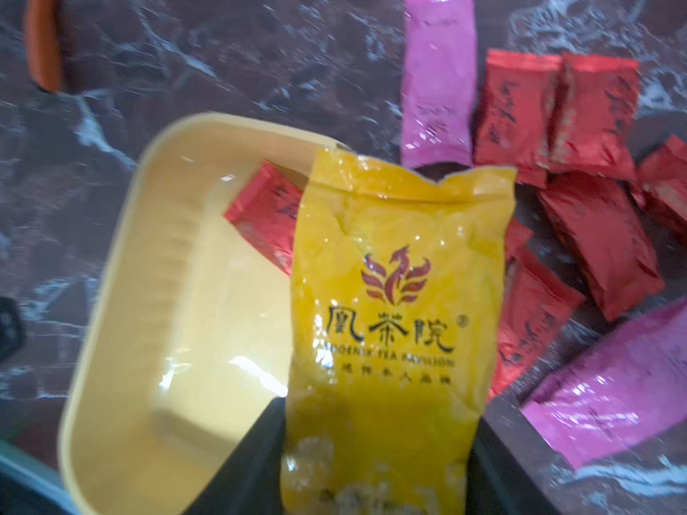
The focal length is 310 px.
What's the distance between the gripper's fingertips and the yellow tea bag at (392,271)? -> 5.0 cm
